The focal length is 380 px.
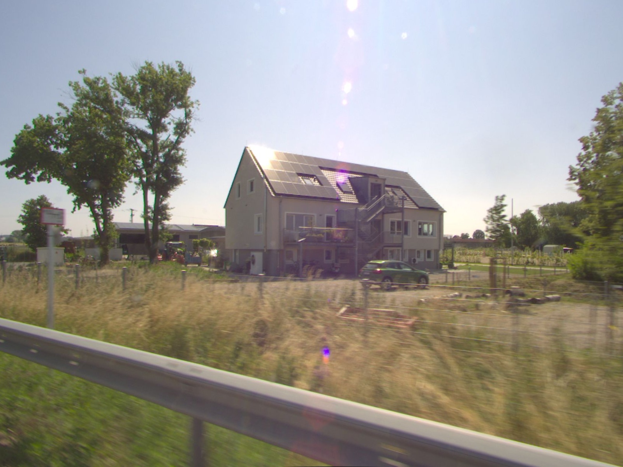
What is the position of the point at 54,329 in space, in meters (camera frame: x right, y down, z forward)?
(-4.81, 1.74, 7.39)

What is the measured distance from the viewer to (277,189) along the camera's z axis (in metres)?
29.7

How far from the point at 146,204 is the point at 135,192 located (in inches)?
113

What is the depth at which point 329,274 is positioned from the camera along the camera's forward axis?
30.9 metres

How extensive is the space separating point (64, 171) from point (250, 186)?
54.8 ft

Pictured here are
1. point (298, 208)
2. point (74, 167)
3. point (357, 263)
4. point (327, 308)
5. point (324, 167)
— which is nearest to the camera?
point (327, 308)

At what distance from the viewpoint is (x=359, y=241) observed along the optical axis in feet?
110

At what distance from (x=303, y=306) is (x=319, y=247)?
22824mm

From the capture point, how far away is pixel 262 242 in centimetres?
3066

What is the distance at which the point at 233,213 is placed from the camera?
3679cm

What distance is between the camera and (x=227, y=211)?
125 ft

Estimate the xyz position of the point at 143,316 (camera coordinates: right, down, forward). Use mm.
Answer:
(-3393, 1612, 7905)

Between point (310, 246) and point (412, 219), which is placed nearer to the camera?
point (310, 246)

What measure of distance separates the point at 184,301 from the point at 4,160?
114 feet

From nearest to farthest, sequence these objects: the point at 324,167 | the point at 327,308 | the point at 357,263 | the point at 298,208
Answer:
1. the point at 327,308
2. the point at 298,208
3. the point at 357,263
4. the point at 324,167

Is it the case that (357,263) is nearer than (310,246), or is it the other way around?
(310,246)

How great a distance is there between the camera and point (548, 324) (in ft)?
36.7

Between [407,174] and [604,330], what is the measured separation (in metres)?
34.6

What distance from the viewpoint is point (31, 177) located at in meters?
32.9

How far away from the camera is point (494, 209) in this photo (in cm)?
1576

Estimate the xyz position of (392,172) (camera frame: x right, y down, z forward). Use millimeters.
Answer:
(8947, -6381, 41715)

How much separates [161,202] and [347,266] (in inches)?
710

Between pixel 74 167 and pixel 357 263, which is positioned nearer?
pixel 357 263
